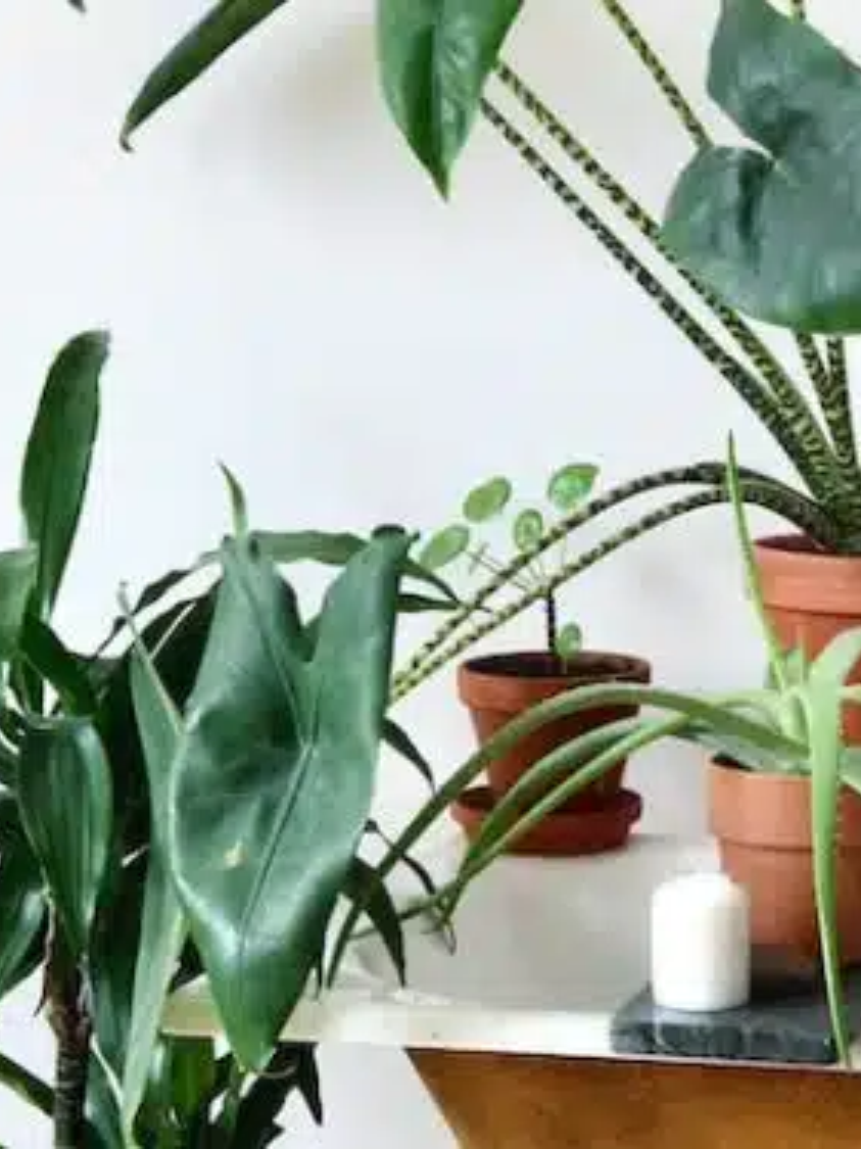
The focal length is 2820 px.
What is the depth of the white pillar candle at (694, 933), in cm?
126.1
